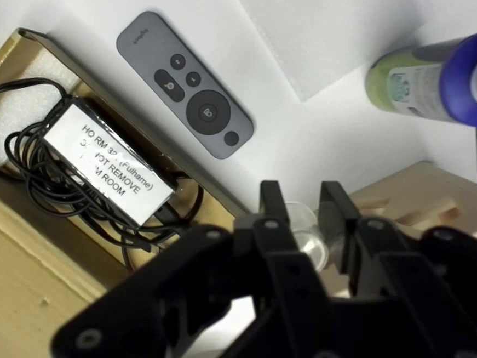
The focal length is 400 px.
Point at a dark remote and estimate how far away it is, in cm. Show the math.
Position in the image: (174, 73)
Opposite edges: (130, 24), (240, 146)
Apparent size = sqrt((240 - 130)^2 + (146 - 24)^2) = 164 px
Real size ≈ 13.8 cm
Distance = focal length * real size / apparent size = 400 * 13.8 / 164 = 33.7 cm
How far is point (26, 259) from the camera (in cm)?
33.0
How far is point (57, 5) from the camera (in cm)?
34.0
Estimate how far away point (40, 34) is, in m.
0.34
